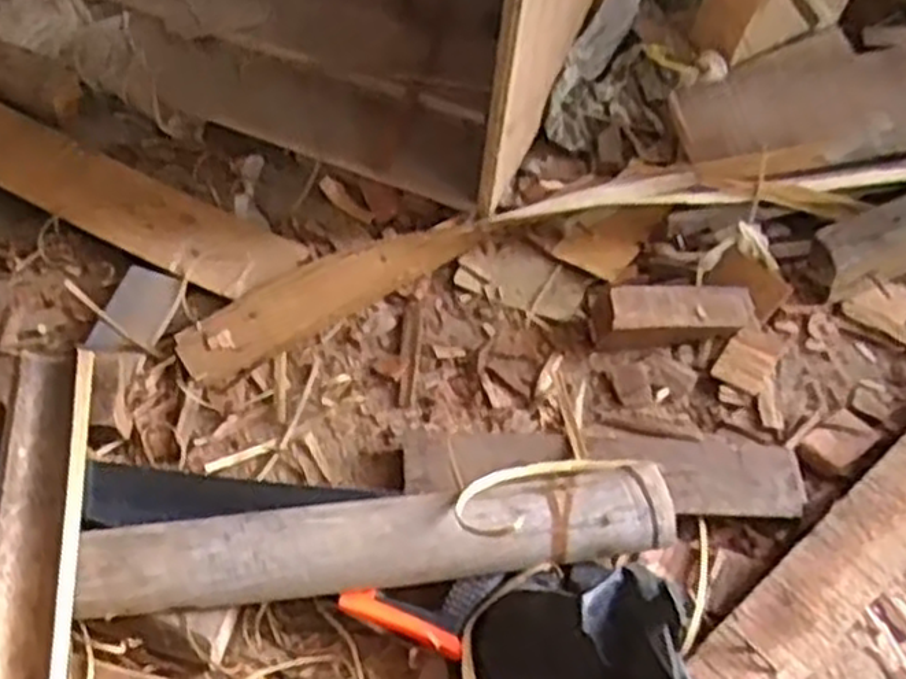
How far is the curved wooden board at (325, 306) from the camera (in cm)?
91.2
